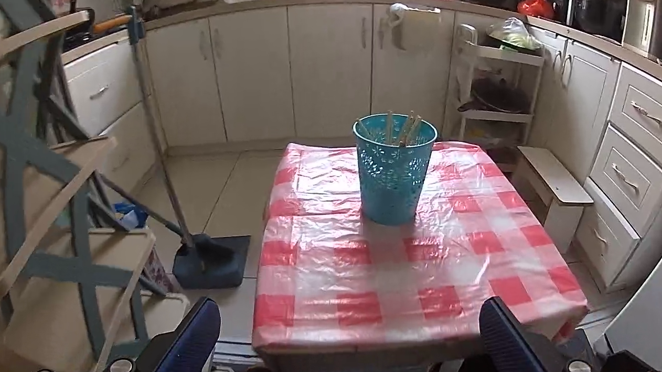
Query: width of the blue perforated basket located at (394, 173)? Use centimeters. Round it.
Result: 11cm
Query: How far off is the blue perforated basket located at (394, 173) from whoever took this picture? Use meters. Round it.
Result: 0.49m
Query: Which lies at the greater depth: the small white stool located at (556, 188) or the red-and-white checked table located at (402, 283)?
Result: the small white stool
